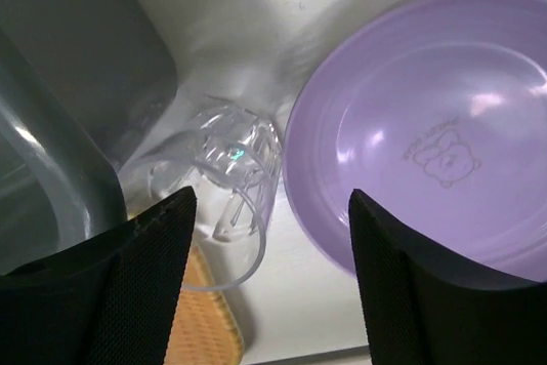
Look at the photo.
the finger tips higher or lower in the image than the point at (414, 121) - lower
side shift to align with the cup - left 4.1 centimetres
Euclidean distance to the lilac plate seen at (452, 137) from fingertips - 14.0 centimetres
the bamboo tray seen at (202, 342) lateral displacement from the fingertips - left 6.9 centimetres
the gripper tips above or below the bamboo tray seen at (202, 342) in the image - above
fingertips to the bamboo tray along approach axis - 1.1 centimetres
